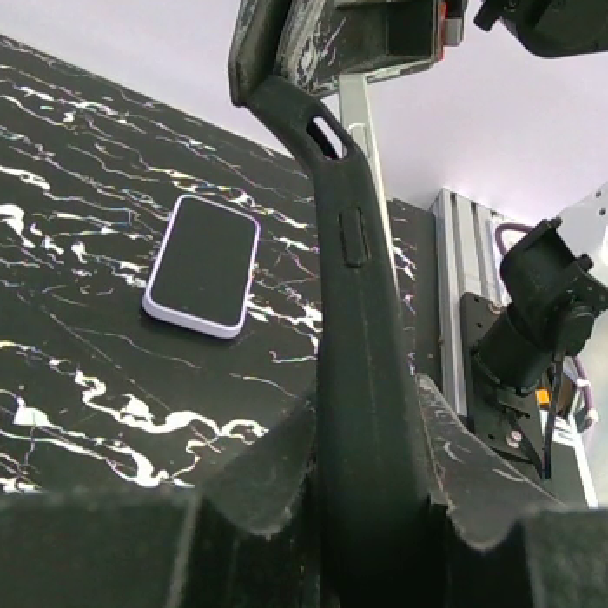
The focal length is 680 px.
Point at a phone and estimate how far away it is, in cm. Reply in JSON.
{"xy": [198, 289], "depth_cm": 52.3}
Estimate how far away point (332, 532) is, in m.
0.08
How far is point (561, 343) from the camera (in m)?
0.54
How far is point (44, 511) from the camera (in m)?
0.03
